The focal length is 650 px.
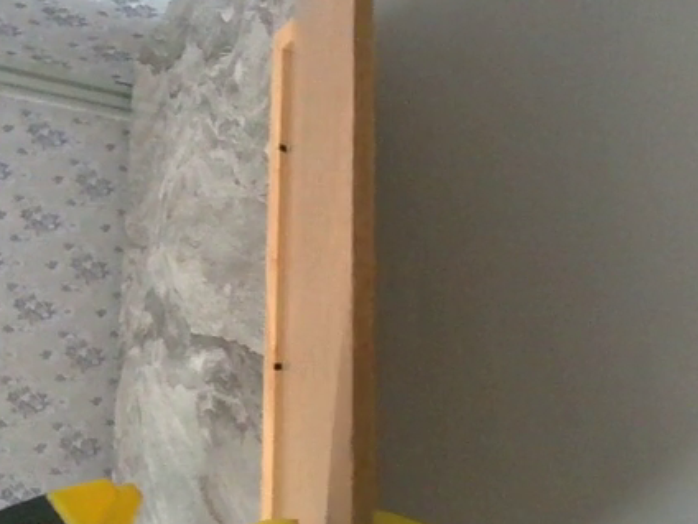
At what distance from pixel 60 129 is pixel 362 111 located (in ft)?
2.850

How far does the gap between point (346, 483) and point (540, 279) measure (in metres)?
0.168

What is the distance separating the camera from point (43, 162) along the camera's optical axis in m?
0.830

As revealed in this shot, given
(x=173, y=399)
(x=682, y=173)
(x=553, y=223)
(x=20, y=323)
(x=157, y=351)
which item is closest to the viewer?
(x=682, y=173)

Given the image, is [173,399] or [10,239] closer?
[173,399]

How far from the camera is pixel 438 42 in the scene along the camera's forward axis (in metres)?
0.294

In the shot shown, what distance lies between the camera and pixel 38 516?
1.144 feet

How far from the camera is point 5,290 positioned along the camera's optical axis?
2.547 ft

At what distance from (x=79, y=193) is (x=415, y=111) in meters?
0.669

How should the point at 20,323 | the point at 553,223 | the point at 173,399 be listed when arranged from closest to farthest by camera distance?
the point at 553,223 → the point at 173,399 → the point at 20,323

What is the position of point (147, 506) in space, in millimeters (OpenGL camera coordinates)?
(-198, -240, -607)

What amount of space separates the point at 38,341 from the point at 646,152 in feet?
2.521

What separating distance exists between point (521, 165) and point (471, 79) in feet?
0.167

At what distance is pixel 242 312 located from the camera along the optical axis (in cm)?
45.3

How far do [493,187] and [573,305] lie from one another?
6.1 cm

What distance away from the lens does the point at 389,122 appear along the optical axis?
1.052 ft

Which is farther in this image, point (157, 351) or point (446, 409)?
point (157, 351)

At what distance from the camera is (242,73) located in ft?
1.638

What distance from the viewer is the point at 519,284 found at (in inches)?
9.34

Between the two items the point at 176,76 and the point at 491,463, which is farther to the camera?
the point at 176,76

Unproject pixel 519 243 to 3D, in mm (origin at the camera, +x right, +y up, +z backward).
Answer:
(62, 7, -240)

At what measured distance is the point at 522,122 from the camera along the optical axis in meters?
0.246

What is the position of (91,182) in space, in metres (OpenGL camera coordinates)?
(-0.347, 0.107, -0.857)
